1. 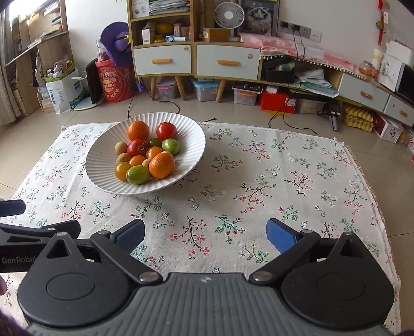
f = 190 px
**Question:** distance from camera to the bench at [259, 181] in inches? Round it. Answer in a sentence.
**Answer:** In camera coordinates, the bench at [259, 181] has a depth of 12 inches.

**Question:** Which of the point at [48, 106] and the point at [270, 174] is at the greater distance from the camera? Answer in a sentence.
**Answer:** Seen from the camera, of the point at [48, 106] and the point at [270, 174] the further one is the point at [48, 106].

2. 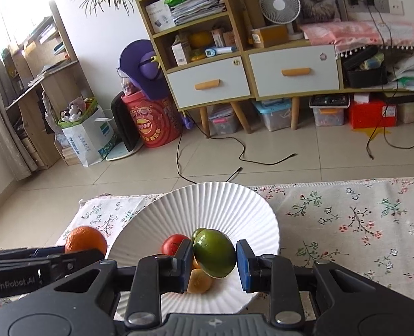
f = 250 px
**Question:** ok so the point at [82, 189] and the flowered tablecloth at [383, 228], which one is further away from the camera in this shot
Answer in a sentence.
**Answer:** Of the point at [82, 189] and the flowered tablecloth at [383, 228], the one farther from the camera is the point at [82, 189].

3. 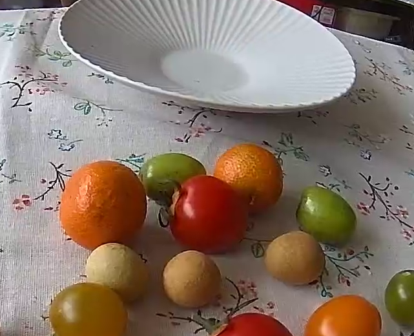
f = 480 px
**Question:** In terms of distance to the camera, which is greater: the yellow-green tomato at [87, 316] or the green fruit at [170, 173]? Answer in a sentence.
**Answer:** Of the yellow-green tomato at [87, 316] and the green fruit at [170, 173], the one with the larger depth is the green fruit.

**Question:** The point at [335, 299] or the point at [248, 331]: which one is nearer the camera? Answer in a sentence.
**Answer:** Of the point at [335, 299] and the point at [248, 331], the shallower in depth is the point at [248, 331].

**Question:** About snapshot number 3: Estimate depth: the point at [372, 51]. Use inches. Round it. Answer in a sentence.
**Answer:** The picture puts the point at [372, 51] at a depth of 19 inches.

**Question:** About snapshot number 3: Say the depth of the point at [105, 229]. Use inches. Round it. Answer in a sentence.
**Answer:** The camera is separated from the point at [105, 229] by 8 inches.

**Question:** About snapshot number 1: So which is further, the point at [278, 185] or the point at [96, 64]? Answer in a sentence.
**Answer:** When the point at [278, 185] and the point at [96, 64] are compared by camera distance, the farther is the point at [96, 64].

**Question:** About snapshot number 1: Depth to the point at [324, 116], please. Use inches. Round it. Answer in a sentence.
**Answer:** The camera depth at the point at [324, 116] is 43 inches.

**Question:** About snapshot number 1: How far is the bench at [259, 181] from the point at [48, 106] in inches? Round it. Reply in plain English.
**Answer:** Straight-line distance, the bench at [259, 181] to the point at [48, 106]: 73 inches.

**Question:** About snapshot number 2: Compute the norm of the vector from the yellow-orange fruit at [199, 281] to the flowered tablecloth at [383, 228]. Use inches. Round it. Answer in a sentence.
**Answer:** The yellow-orange fruit at [199, 281] and the flowered tablecloth at [383, 228] are 9 inches apart.

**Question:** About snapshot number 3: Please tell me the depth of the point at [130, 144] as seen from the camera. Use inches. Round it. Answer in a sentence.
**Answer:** The camera's distance to the point at [130, 144] comes out to 11 inches.

